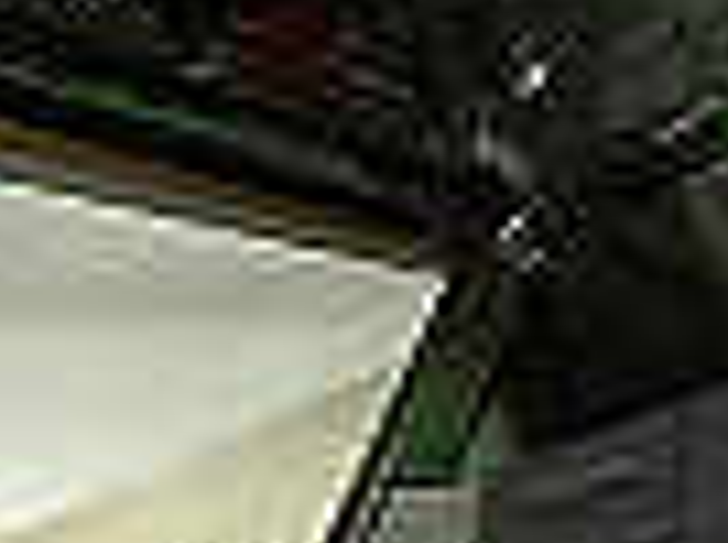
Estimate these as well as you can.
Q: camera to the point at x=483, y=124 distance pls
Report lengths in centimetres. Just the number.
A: 91.8
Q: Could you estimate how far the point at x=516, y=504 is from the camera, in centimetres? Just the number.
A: 45.0
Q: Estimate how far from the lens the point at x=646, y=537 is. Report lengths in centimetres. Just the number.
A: 36.7
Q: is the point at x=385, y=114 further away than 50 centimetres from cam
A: Yes
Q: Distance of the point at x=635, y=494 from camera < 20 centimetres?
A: No
